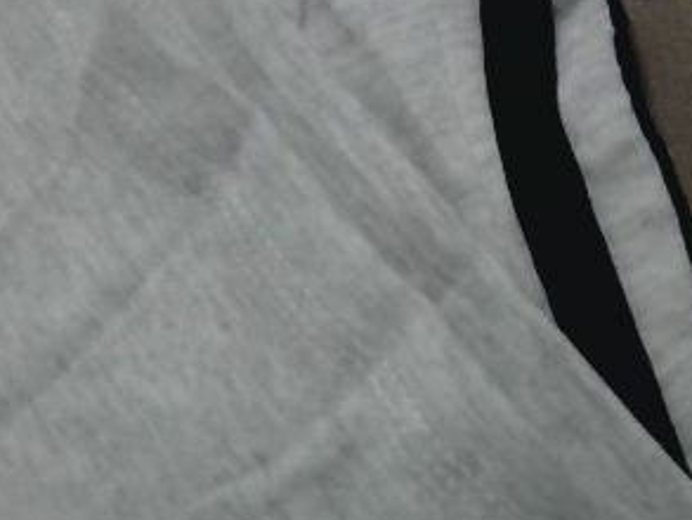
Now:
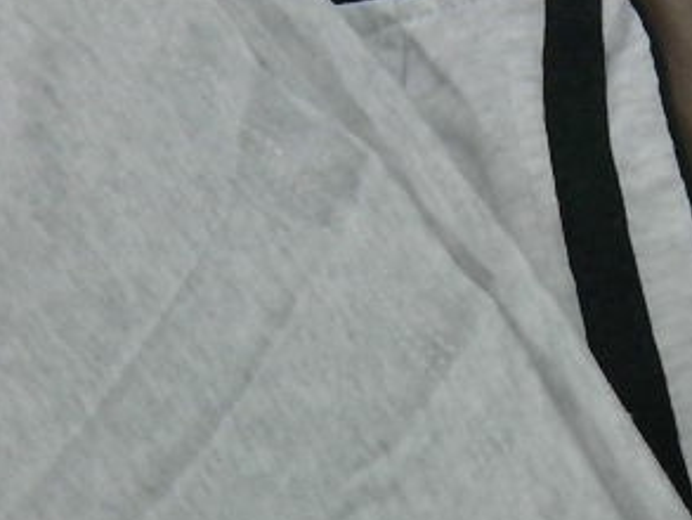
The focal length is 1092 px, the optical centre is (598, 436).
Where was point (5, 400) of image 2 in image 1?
out of view
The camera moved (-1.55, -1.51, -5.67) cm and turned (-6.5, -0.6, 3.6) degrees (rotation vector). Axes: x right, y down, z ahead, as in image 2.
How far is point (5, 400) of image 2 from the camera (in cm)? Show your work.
Match in image 1: out of view, so can't triangulate
Depth by eye ≈ 24.9 cm
